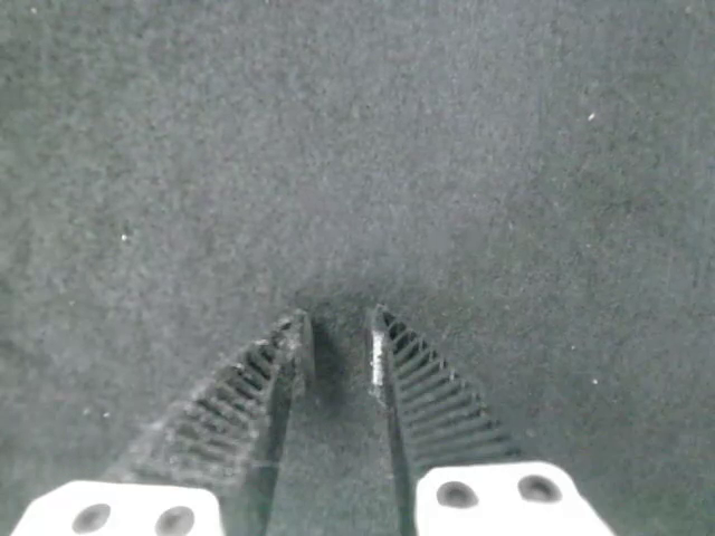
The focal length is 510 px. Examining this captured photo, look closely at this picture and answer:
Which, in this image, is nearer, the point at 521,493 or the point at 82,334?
the point at 521,493

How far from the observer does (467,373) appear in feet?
0.43

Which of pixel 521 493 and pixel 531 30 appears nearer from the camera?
pixel 521 493

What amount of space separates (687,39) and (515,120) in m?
0.05

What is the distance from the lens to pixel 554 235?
5.13 inches

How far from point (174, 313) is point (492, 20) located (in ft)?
0.34

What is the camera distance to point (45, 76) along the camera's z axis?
116mm

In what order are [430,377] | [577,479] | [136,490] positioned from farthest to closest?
[577,479] → [430,377] → [136,490]

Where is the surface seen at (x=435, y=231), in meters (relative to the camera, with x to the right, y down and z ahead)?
(0.021, -0.007, 0.127)

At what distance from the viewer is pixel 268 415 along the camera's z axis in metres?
0.09

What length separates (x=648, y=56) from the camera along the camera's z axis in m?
0.13

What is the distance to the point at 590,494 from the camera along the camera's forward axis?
0.451 ft

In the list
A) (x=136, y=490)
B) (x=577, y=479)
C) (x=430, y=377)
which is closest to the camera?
(x=136, y=490)

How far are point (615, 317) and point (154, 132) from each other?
12.4cm

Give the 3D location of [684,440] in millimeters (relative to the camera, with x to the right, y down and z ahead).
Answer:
(91, 49, 139)

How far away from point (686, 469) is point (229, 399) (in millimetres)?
128

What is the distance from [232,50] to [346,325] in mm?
71

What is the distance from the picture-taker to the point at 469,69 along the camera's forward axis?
0.12 metres

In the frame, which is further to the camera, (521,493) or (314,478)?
(314,478)

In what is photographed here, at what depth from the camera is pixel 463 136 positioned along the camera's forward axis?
4.96 inches

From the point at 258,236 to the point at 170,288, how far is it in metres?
0.02

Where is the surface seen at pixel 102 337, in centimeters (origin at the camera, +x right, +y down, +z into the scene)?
(-5.9, 1.8, 12.1)

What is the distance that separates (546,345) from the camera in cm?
13.3
